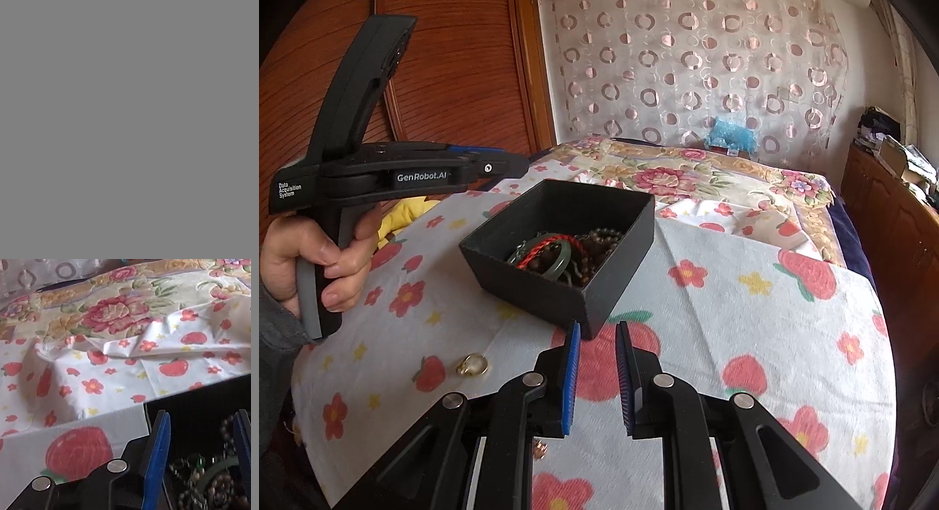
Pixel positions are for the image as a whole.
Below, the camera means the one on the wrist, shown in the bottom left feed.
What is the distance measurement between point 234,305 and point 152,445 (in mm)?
763

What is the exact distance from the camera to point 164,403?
7.97 inches

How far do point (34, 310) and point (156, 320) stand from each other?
624mm

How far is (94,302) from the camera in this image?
1.097m

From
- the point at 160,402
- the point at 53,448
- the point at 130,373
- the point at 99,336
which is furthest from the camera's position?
the point at 99,336

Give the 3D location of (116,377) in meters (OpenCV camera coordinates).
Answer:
(-0.025, -0.019, 0.694)

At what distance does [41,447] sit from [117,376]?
44.1 centimetres

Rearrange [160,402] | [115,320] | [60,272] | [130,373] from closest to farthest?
[160,402], [130,373], [115,320], [60,272]

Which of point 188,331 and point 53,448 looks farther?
point 188,331

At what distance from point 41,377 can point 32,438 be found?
0.435 m

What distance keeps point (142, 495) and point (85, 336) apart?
0.867 metres

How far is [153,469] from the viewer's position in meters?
0.083

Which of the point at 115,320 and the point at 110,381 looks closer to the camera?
the point at 110,381

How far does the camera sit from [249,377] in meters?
0.193

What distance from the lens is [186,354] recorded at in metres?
0.702

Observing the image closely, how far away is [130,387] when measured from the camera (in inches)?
25.67

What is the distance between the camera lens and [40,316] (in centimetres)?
109.1

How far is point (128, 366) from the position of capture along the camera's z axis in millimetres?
724

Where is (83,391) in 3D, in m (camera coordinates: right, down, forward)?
(-0.102, 0.017, 0.606)

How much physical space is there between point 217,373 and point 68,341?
51.2 centimetres

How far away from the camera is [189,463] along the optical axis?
0.687 feet

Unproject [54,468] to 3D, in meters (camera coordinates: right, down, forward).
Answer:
(-0.078, 0.087, 0.251)

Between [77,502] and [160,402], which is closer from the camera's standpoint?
[77,502]
